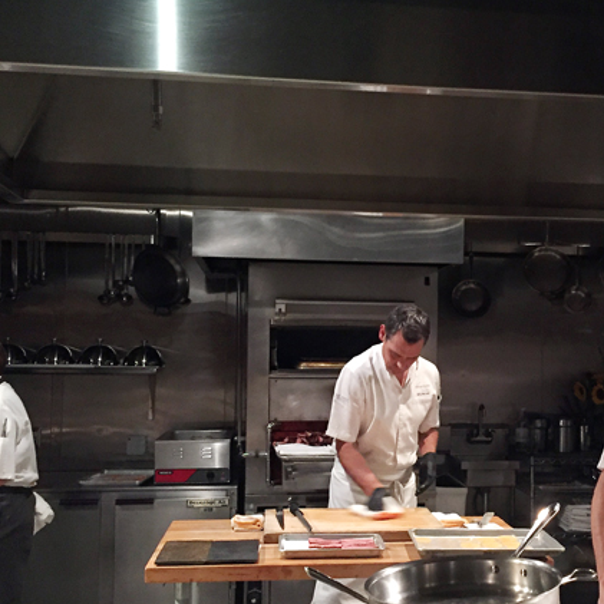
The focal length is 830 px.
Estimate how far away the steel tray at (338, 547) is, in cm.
300.6
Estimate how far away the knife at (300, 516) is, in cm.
341.0
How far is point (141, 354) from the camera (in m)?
5.71
